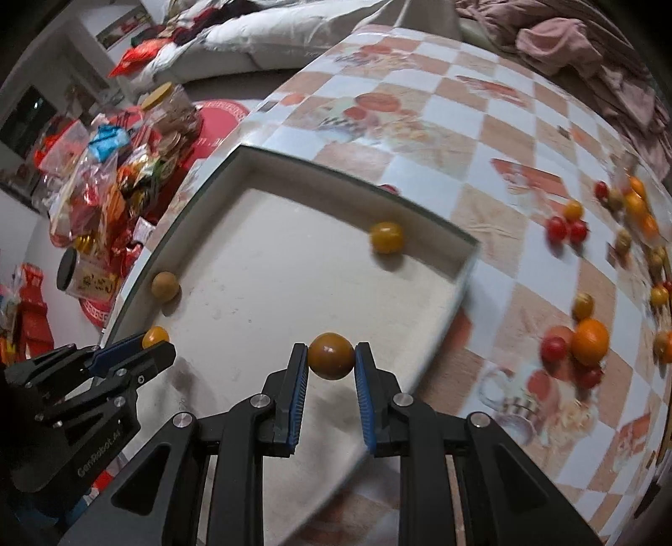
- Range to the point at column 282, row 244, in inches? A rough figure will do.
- 8 inches
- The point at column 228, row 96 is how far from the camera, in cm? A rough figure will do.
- 118 centimetres
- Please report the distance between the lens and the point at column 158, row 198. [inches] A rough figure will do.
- 17 inches
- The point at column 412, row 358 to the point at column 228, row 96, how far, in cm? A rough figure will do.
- 172 centimetres
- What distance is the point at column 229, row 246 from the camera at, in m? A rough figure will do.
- 0.20 metres
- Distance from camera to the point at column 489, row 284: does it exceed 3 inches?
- yes
